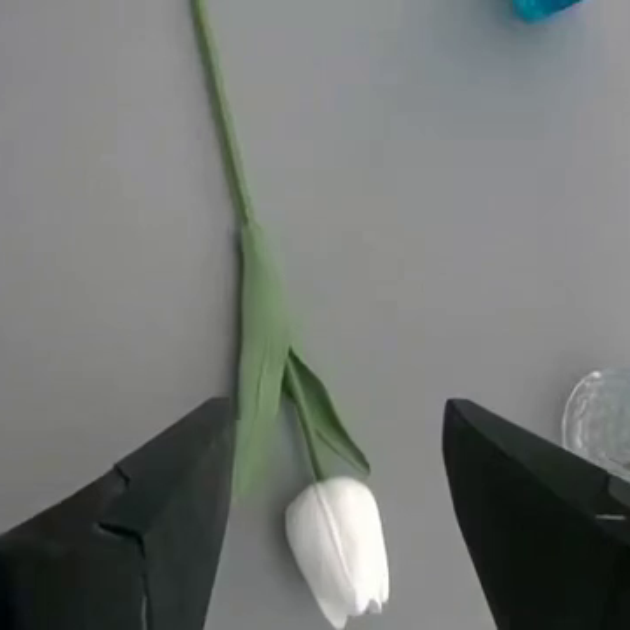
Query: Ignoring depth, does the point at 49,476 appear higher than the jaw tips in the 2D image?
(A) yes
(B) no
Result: B
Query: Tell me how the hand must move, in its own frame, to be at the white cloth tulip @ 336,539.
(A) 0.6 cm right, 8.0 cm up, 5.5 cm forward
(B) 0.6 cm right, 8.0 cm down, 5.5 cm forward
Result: B
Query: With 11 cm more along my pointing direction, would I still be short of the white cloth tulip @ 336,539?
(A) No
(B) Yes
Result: A
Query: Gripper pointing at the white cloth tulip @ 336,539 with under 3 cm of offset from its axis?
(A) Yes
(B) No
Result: B
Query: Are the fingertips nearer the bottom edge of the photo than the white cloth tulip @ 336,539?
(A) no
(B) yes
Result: A
